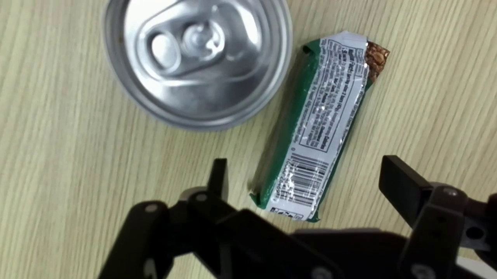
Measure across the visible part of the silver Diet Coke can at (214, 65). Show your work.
Real span ≈ 5.2 cm
Edge pixels: (112, 65), (288, 65)
Apparent span = 288 - 112 = 176 px
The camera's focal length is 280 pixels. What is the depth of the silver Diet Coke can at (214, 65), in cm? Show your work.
Depth = focal length × real span / apparent span = 280 × 5.2 / 176 = 8.3 cm
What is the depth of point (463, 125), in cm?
20.2
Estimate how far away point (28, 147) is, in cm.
19.0
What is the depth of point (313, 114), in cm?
17.0
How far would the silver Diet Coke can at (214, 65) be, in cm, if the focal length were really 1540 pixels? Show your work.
Depth = focal length × real span / apparent span = 1540 × 5.2 / 176 = 45.5 cm
